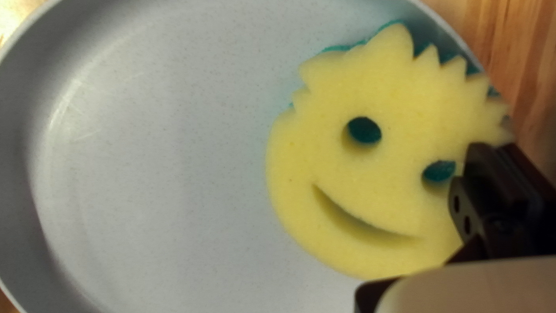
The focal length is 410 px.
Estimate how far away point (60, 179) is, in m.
0.194
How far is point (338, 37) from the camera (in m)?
0.178
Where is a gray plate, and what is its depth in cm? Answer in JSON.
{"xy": [144, 259], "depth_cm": 22.1}
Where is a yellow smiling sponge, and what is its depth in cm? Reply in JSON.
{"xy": [376, 130], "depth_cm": 16.7}
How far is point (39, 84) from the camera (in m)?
0.167
